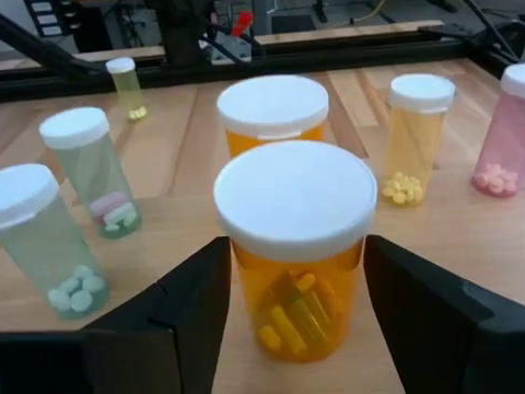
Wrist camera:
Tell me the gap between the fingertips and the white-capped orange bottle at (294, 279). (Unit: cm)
1.6 centimeters

